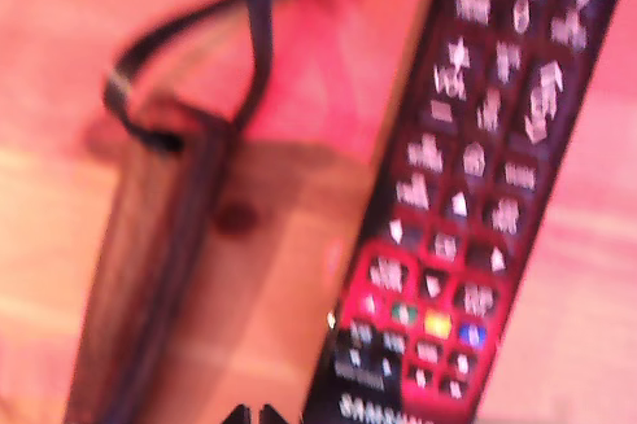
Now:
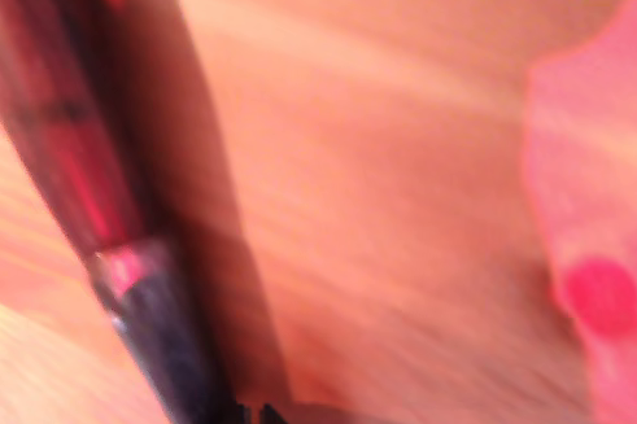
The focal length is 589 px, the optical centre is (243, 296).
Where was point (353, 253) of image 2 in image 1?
out of view
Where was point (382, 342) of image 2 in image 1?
out of view
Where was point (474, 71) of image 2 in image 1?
out of view
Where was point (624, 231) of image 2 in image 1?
out of view
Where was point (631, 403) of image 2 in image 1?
out of view
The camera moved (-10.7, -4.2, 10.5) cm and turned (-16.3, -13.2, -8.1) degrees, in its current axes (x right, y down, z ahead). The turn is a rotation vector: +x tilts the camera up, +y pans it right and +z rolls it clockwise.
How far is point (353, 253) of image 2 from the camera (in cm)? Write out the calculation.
Match in image 1: out of view, so can't triangulate
Estimated depth ≈ 12.8 cm
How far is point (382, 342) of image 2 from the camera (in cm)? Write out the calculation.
Match in image 1: out of view, so can't triangulate
Estimated depth ≈ 13.1 cm
